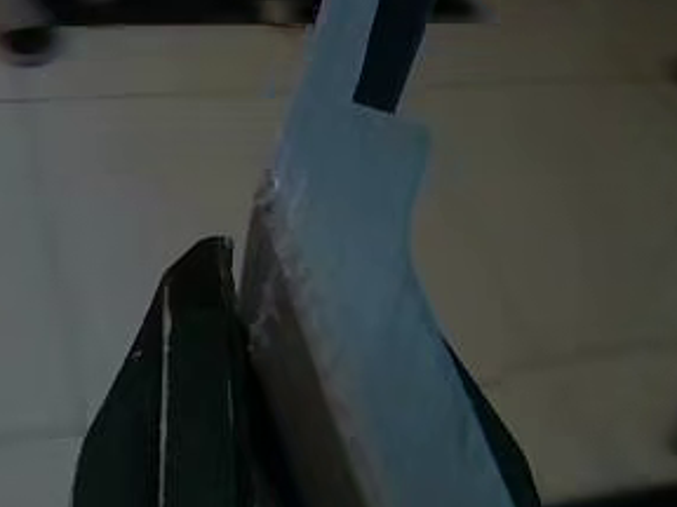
Input: I need to know which of the surface at 675,484 and the flat pale grey-white strip seen at 377,280 is farther from the camera. Answer in a sentence.
Output: Of the two, the surface at 675,484 and the flat pale grey-white strip seen at 377,280, the farther is the surface at 675,484.
Input: How far back from the lens is the surface at 219,496 in cm? Answer in a sentence.
Output: Seen from the camera, the surface at 219,496 lies at a depth of 7.3 cm.
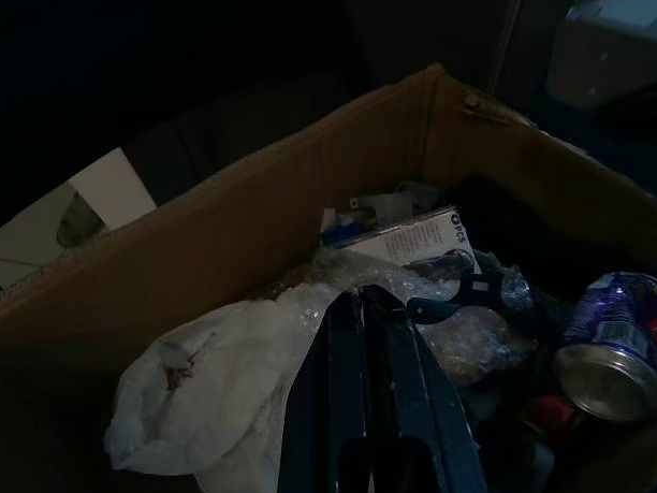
Input: I need to know which of the printed carton seen at 410,236 and the surface at 571,366 is farther from the camera. Answer in a sentence.
Output: Of the two, the printed carton seen at 410,236 and the surface at 571,366, the farther is the printed carton seen at 410,236.
Input: How far back from the lens is the white bag seen at 218,389 in cm? Answer in a sentence.
Output: Seen from the camera, the white bag seen at 218,389 lies at a depth of 31.2 cm.
